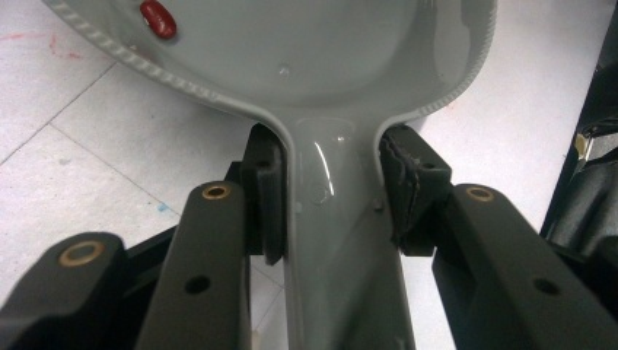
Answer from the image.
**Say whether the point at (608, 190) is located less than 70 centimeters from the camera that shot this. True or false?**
True.

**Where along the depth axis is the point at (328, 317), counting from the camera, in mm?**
73 millimeters.

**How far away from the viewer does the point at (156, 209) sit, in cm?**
10.4 centimeters.

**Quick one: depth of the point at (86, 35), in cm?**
7.0 centimeters.

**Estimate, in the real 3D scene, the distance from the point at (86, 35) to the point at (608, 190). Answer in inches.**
15.3 inches.

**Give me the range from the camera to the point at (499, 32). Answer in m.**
0.182 meters.

